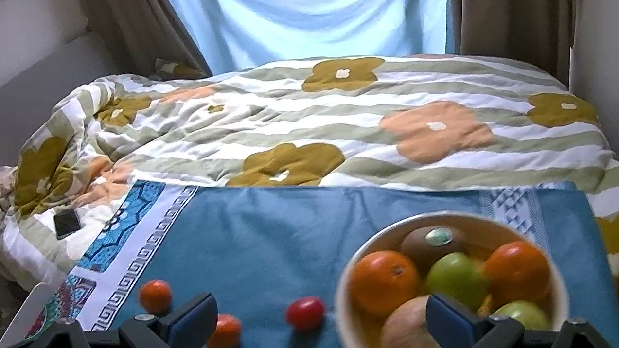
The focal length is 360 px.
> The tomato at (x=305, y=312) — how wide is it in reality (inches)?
~1.4 inches
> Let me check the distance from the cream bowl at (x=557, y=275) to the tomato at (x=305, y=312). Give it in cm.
~22.7 centimetres
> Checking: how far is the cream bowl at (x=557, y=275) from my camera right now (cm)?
~26.4 centimetres
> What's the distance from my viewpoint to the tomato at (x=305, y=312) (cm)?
~30.5 centimetres
